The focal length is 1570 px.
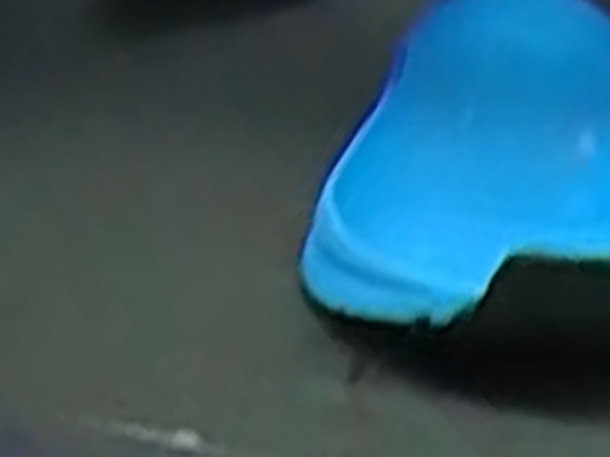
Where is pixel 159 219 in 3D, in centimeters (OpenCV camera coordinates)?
(-7.1, -0.4, 77.0)

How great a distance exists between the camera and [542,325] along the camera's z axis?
316 mm

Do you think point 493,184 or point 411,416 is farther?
point 493,184

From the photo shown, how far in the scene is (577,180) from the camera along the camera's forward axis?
0.43 metres

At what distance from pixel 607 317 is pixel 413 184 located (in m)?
0.11

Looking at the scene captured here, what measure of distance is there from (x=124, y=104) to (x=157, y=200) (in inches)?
1.96

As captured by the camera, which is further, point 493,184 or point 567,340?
point 493,184

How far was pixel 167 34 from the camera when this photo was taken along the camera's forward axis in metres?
0.74

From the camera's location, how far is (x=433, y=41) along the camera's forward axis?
464 mm

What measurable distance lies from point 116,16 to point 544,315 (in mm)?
450

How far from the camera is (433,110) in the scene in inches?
17.43

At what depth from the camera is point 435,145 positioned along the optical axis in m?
0.43

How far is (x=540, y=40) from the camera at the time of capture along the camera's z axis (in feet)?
1.57

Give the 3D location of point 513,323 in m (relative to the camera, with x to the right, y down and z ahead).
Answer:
(0.041, 0.019, 0.316)

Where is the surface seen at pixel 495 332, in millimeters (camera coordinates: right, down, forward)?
(38, 21, 319)

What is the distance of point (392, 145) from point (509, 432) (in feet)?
0.40

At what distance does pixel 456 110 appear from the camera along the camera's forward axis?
17.54 inches

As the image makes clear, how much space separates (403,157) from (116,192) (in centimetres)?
36.4

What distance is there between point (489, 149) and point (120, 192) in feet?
1.18

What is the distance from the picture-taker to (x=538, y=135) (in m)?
0.45
